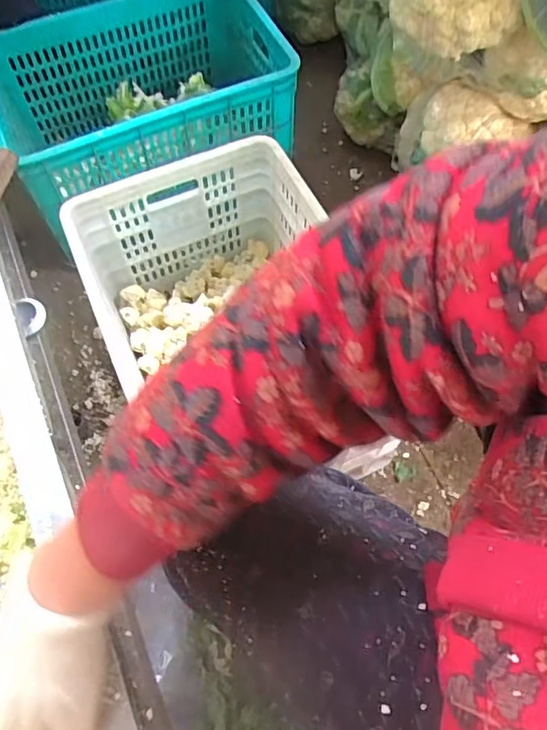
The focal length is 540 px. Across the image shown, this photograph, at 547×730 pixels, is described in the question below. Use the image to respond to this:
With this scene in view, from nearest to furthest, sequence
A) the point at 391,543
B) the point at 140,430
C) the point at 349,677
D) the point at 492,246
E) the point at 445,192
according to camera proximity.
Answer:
the point at 492,246 → the point at 445,192 → the point at 140,430 → the point at 349,677 → the point at 391,543

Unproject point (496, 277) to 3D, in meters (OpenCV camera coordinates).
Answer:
(0.084, -0.033, 0.207)

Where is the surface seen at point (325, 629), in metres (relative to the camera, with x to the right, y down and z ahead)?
(0.033, 0.168, 0.342)

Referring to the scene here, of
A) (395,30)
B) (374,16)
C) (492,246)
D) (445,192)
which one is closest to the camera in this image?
(492,246)

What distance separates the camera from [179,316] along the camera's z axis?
918mm

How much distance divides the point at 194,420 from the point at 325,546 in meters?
0.154

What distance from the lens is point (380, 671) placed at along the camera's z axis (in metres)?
0.330

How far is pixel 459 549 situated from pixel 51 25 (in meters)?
1.140

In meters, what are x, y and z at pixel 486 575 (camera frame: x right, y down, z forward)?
(0.081, 0.080, 0.207)

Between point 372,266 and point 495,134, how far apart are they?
0.742m

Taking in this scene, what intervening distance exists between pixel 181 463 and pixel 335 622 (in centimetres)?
15.6

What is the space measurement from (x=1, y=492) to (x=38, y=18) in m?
0.902

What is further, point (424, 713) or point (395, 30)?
point (395, 30)

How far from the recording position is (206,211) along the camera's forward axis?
0.943 metres

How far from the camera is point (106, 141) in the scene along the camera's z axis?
0.881m

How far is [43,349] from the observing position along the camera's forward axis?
737mm

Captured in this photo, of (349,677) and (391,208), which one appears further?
(349,677)

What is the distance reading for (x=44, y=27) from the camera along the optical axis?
99.1 cm

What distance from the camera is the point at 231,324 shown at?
0.908 feet

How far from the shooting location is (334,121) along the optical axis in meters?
1.250

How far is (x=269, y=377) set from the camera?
0.858ft

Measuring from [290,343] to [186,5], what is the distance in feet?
3.537

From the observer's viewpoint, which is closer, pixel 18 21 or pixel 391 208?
pixel 391 208
